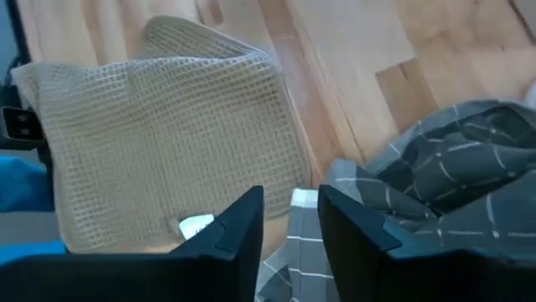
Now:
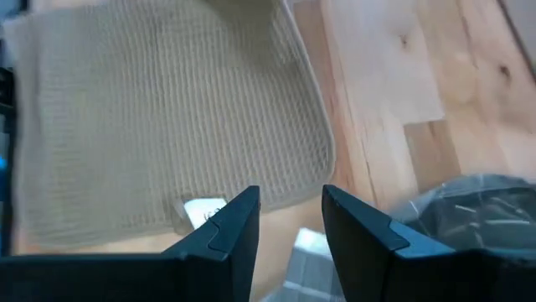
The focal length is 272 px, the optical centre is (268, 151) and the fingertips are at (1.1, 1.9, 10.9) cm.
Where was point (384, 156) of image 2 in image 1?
[362, 108]
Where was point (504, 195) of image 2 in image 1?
[478, 118]
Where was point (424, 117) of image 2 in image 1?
[394, 61]
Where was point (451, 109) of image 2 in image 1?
[421, 46]
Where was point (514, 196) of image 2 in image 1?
[489, 117]
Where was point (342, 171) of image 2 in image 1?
[325, 133]
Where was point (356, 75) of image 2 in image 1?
[322, 36]
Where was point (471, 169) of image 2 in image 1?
[447, 99]
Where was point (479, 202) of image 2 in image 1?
[455, 130]
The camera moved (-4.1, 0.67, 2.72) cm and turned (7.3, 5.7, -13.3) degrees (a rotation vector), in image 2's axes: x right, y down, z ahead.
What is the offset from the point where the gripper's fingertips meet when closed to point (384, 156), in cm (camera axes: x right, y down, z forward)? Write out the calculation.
Match in image 1: (362, 108)
Lens distortion: small
With the camera's turn undone = (362, 108) rotated by (-7.3, -5.7, 13.3) degrees = (335, 162)
Parallax in x = 335 - 384 = -49 px
Pixels from centre = 335 - 268 = 67 px
Depth = (focal length × move right - pixels from centre × move ahead) / parallax = (272 × (-4.1) - 67 × 2.72) / (-49) = (-1115.2 - 182.24) / (-49) = -1297.44 / (-49) = 26.5 cm
Right of the camera = (x - centre x) × depth / focal length = (384 - 268) × 26.5 / 272 = 11.3 cm
Down from the camera = (y - centre y) × depth / focal length = (156 - 151) × 26.5 / 272 = 0.5 cm
From the fingertips = (right, down, depth) - fingertips = (11.3, 0.5, 26.5) - (1.1, 1.9, 10.9) = (10.2, -1.4, 15.6) cm
Between the fingers? no
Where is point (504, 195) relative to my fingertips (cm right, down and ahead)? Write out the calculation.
Match in image 1: (478, 118)
Lens distortion: small
With the camera's turn undone = (478, 118) rotated by (-7.3, -5.7, 13.3) degrees = (437, 197)
Parallax in x = 437 - 504 = -67 px
Pixels from centre = 437 - 268 = 169 px
Depth = (focal length × move right - pixels from centre × move ahead) / parallax = (272 × (-4.1) - 169 × 2.72) / (-67) = (-1115.2 - 459.68) / (-67) = -1574.88 / (-67) = 23.5 cm
Right of the camera ≈ 20.7 cm
Down from the camera ≈ 3.8 cm
From the fingertips = (right, down, depth) - fingertips = (20.7, 3.8, 23.5) - (1.1, 1.9, 10.9) = (19.6, 1.9, 12.6) cm
Between the fingers? no
